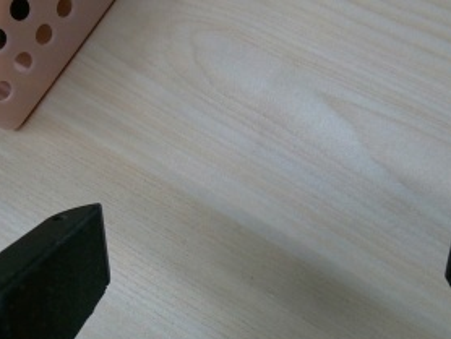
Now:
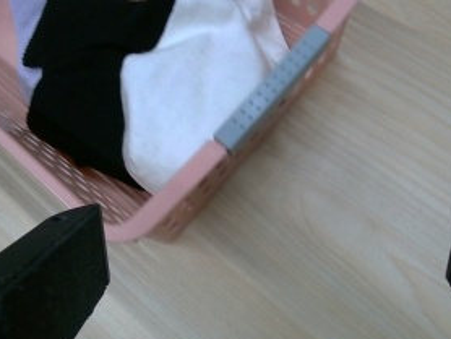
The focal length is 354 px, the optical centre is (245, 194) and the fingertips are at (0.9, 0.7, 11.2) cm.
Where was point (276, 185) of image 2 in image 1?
[157, 32]
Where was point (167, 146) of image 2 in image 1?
out of view
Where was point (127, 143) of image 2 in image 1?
out of view
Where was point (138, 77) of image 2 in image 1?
out of view
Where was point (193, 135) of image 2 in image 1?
out of view
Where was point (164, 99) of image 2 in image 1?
out of view
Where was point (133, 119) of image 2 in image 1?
out of view
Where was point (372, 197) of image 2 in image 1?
[290, 25]
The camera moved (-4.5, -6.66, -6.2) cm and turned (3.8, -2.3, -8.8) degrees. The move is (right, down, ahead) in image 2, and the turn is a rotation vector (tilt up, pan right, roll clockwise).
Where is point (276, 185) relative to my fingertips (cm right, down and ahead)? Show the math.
In image 1: (157, 32)
Lens distortion: small
Corrected for the turn = (157, 32) rotated by (-3.8, 2.3, 8.8) degrees = (197, 51)
Shift in y = 51 - 185 = -134 px
Pixels from centre = 51 - 194 = -143 px
Depth = (focal length * move down - pixels from centre * move ahead) / shift = (354 * (-6.66) - (-143) * (-6.2)) / (-134) = (-2357.64 - 886.6) / (-134) = -3244.24 / (-134) = 24.2 cm
Right of the camera = (x - centre x) * depth / focal length = (276 - 245) * 24.2 / 354 = 2.1 cm
Down from the camera = (y - centre y) * depth / focal length = (185 - 194) * 24.2 / 354 = -0.6 cm
From the fingertips = (right, down, depth) - fingertips = (2.1, -0.6, 24.2) - (0.9, 0.7, 11.2) = (1.2, -1.3, 13.0) cm
Between the fingers? no
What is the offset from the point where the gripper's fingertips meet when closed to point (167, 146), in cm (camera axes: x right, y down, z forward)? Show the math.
In image 1: out of view, so can't triangulate
Depth by eye ≈ 19.6 cm
Right of the camera = (x - centre x) * depth / focal length = (167 - 245) * 19.6 / 354 = -4.3 cm
Down from the camera = (y - centre y) * depth / focal length = (146 - 194) * 19.6 / 354 = -2.7 cm
From the fingertips = (right, down, depth) - fingertips = (-4.3, -2.7, 19.6) - (0.9, 0.7, 11.2) = (-5.2, -3.4, 8.4) cm
Between the fingers? no
